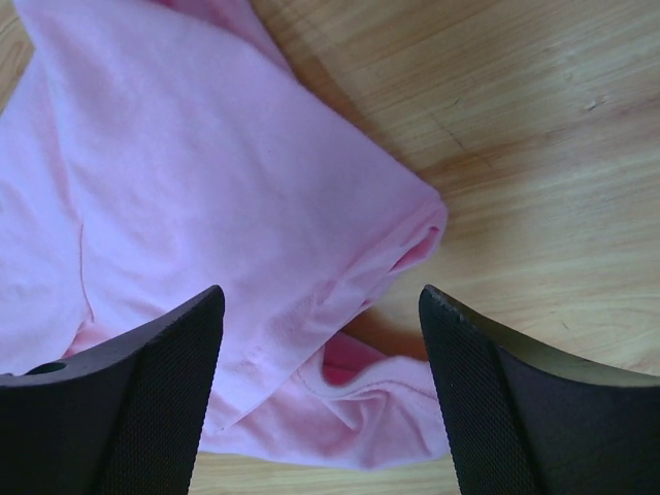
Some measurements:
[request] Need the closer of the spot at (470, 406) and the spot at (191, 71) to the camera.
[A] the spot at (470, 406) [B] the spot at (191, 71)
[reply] A
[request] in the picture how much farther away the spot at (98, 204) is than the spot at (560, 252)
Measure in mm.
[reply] 32 mm
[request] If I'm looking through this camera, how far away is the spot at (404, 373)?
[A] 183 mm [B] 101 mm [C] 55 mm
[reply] A
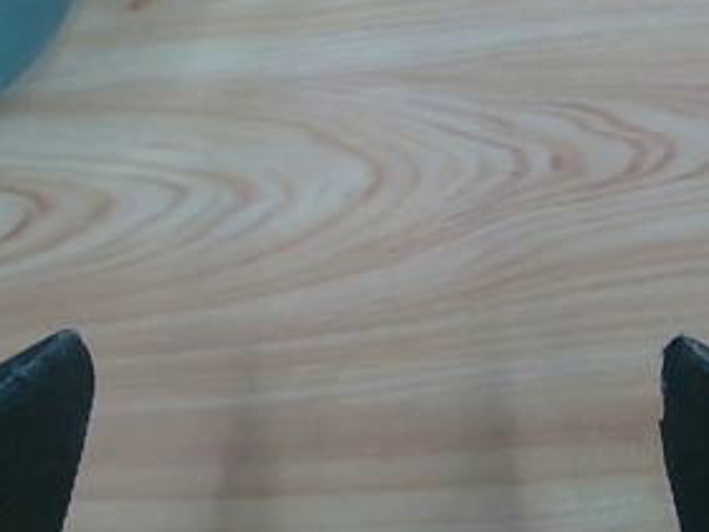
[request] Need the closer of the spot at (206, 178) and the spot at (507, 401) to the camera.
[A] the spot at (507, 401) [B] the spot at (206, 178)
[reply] A
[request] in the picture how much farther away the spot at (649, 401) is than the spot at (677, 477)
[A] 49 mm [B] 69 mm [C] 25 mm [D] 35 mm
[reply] B
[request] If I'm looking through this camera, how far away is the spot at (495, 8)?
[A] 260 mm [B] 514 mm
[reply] A
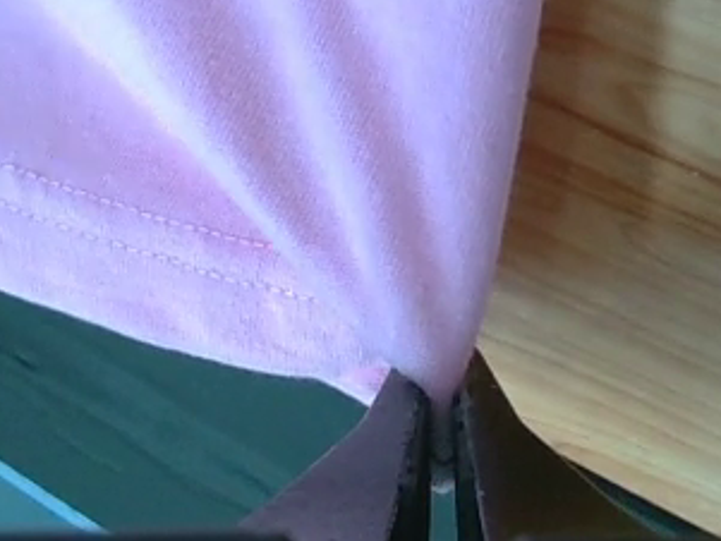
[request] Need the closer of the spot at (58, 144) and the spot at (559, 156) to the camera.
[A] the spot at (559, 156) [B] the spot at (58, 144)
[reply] A
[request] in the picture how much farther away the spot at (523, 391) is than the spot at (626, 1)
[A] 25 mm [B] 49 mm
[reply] B
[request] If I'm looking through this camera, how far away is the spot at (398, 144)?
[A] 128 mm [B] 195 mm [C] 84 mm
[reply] A
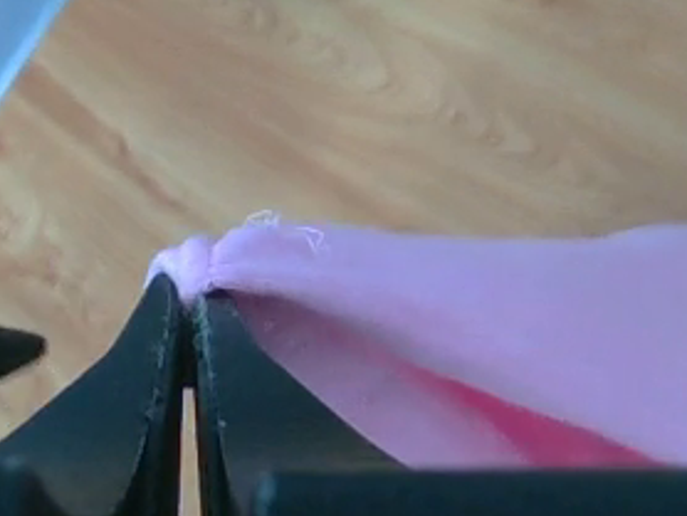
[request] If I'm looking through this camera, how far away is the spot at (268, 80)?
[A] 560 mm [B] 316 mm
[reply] A
